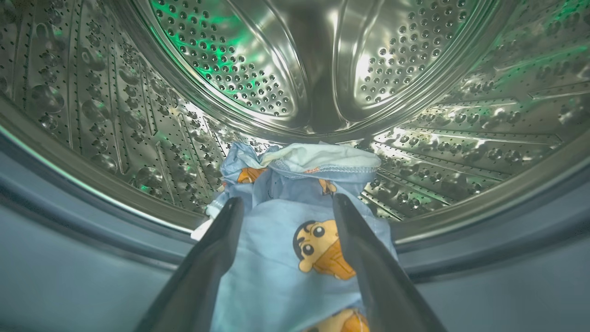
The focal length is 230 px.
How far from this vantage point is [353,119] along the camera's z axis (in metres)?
0.372

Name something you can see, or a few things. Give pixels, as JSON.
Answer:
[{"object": "steel drum", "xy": [115, 115]}]

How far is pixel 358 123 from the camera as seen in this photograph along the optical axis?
1.226 ft

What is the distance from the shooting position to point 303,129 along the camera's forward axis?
394 millimetres
